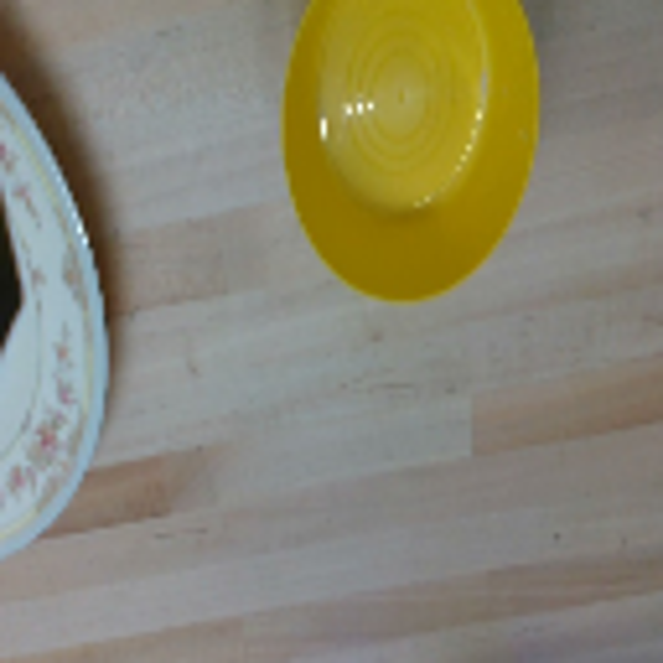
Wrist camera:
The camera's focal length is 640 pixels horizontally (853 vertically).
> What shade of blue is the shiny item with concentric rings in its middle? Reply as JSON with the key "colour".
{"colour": "It isn't blue; it is yellow."}
> Distance of the yellow dish at pixel x=411, y=137 from the lens in centimetres?
32.6 cm.
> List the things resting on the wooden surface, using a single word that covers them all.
Dishes
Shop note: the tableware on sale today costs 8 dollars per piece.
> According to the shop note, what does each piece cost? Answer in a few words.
8 dollars per piece
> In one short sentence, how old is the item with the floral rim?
I can't tell its age from the photo.
